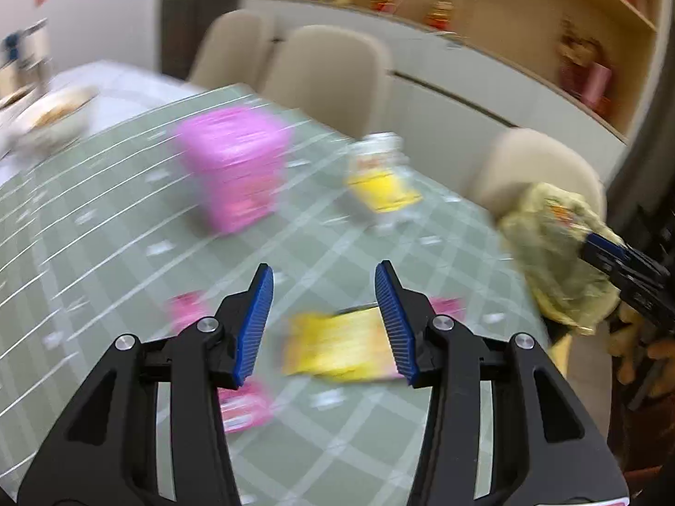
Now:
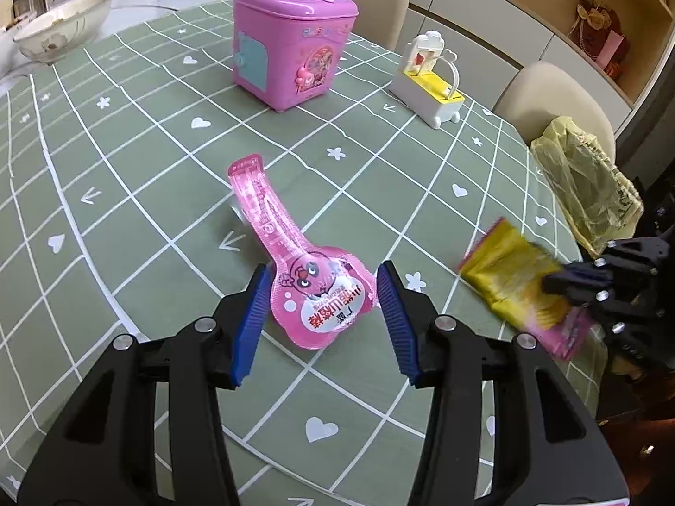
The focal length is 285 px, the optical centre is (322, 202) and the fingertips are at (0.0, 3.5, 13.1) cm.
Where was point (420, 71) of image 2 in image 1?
[366, 177]
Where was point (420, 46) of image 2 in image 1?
[365, 153]
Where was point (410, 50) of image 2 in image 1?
[353, 158]
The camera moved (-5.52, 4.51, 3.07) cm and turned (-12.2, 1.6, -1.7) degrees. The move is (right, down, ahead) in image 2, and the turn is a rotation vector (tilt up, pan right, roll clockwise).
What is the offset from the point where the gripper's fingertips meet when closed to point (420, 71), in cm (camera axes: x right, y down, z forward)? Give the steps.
Match in image 1: (366, 177)
Lens distortion: too large to triangulate
Depth: about 26.6 cm
Right of the camera: about 10.3 cm
Down from the camera: about -13.9 cm
Offset = (right, down, depth) - fingertips = (10.3, -13.9, 26.6) - (0.0, 3.5, 13.1) = (10.3, -17.4, 13.5) cm
Is that point where the fingertips would close? no
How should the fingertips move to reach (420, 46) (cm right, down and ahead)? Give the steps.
Match in image 1: (365, 153)
Lens distortion: too large to triangulate
Depth: about 24.1 cm
Right of the camera: about 9.8 cm
Down from the camera: about -15.5 cm
Offset = (right, down, depth) - fingertips = (9.8, -15.5, 24.1) - (0.0, 3.5, 13.1) = (9.8, -19.0, 11.0) cm
Is that point where the fingertips would close? no
